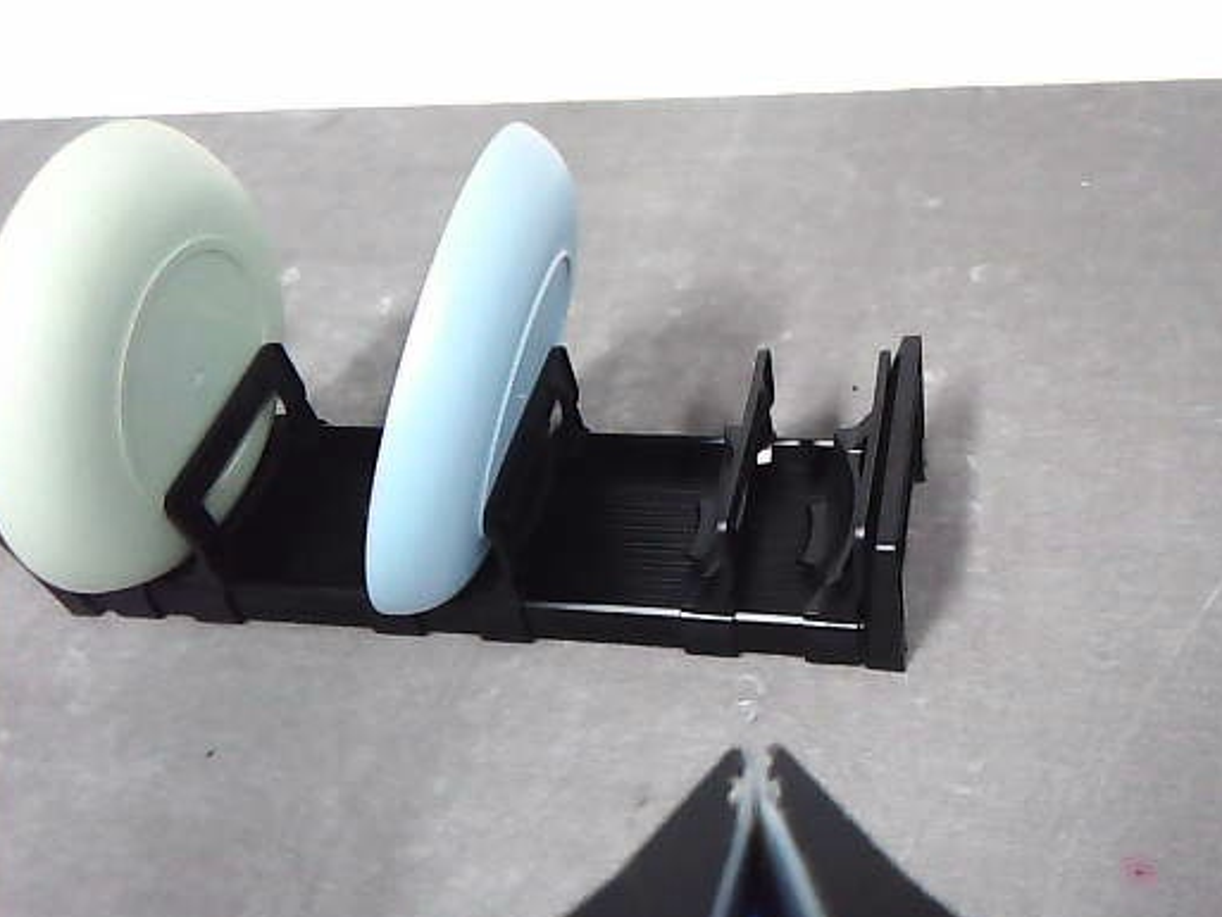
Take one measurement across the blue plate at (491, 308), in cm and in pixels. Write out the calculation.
Actual size ≈ 18.2 cm
Edge pixels: (391, 613), (548, 143)
Size in pixels = √((548 − 391)² + (613 − 143)²) = 496 px
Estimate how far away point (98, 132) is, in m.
0.395
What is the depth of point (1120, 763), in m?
0.404
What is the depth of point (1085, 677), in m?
0.429
